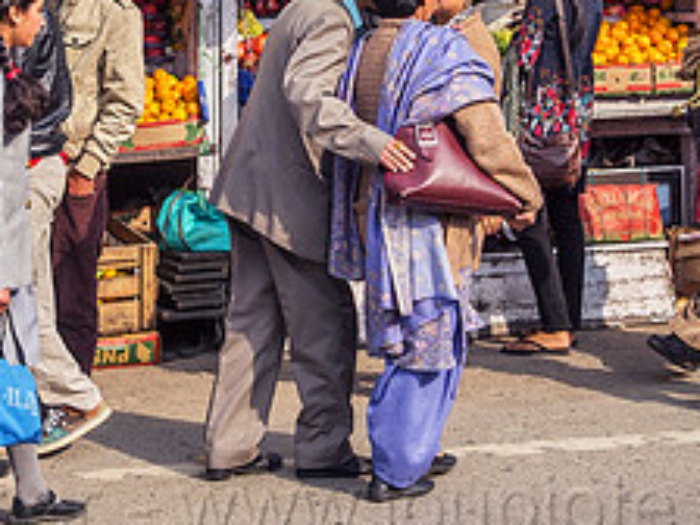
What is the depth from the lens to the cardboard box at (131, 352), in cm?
844.5
